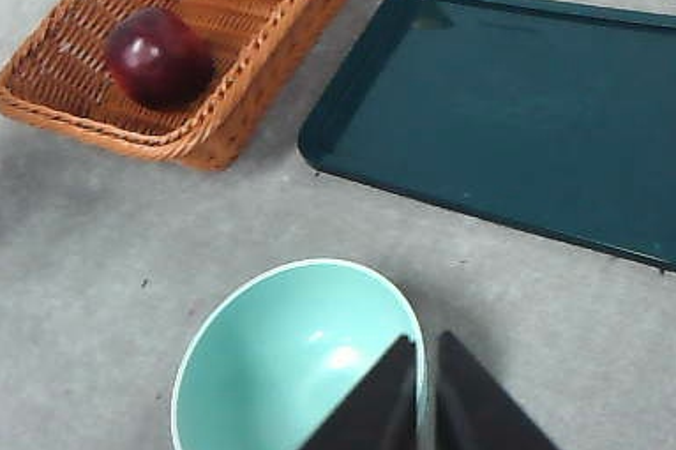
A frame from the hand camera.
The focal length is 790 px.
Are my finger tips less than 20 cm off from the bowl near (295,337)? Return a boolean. False
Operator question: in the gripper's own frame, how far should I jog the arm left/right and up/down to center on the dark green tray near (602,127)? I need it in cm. In gripper coordinates, pointing the fingers straight at the dark green tray near (602,127) calls for a shift of 10.2 cm to the right and 6.9 cm down.
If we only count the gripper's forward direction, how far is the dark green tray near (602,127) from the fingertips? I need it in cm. 32.5 cm.
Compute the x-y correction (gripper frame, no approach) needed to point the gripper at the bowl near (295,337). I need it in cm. The alignment correction needed for the bowl near (295,337) in the tool frame is 6.7 cm to the left and 16.4 cm down.
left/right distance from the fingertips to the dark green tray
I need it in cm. Roughly 10.2 cm to the right for the dark green tray.
